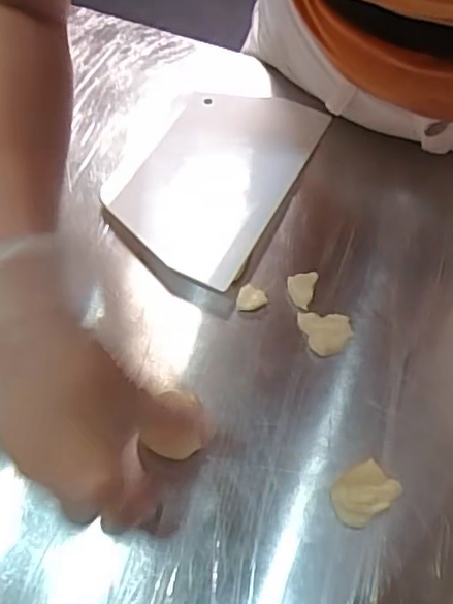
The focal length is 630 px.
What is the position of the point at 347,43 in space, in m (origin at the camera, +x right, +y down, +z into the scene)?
(0.083, -0.176, 0.424)

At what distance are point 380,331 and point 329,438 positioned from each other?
3.35 inches

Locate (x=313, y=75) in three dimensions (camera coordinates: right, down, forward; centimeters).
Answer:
(7.0, -18.1, 49.9)

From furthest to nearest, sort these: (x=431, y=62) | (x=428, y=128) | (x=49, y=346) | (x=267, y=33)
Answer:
(x=267, y=33) > (x=428, y=128) > (x=431, y=62) > (x=49, y=346)

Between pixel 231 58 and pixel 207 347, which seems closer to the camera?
pixel 207 347

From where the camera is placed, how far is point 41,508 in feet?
1.42

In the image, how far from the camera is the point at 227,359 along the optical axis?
430 millimetres

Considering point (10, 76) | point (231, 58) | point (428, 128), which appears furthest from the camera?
point (231, 58)

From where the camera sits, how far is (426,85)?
0.41 metres

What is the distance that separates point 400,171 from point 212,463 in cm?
27.2

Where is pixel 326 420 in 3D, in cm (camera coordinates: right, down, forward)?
(6.6, 7.8, 41.1)

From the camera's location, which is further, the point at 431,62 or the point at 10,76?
the point at 431,62

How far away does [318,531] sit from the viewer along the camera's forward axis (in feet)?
1.25

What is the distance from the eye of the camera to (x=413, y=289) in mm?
453

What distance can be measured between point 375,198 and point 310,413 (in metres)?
0.18

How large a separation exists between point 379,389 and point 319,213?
0.483 ft

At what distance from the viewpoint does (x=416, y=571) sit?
14.71 inches

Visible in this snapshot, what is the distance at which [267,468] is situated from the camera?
1.312 ft

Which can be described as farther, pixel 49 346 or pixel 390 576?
pixel 390 576

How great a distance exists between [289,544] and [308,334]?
0.14 metres

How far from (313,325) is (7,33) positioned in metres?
0.26

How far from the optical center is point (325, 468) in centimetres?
39.8

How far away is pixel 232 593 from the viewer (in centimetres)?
36.8
